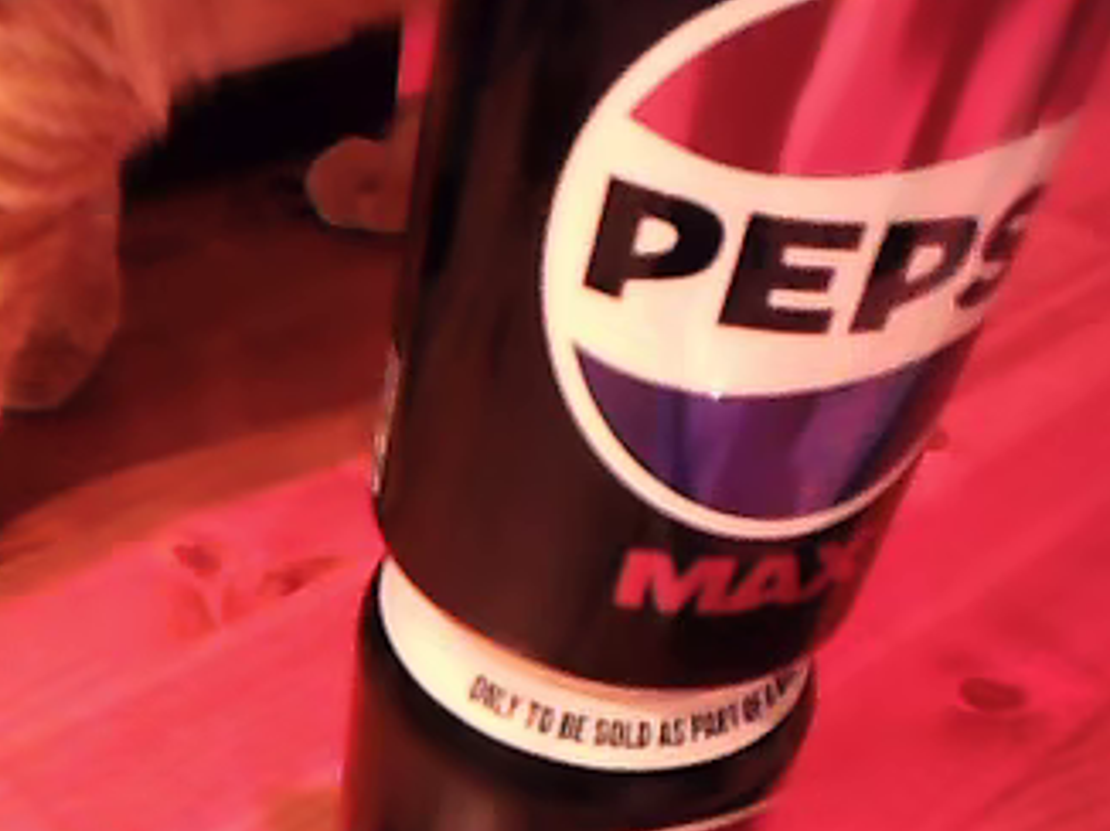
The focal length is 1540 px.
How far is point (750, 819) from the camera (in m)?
0.204
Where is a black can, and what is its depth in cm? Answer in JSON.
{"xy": [781, 32], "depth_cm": 12.2}
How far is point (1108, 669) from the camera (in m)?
0.370
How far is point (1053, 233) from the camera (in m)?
0.530
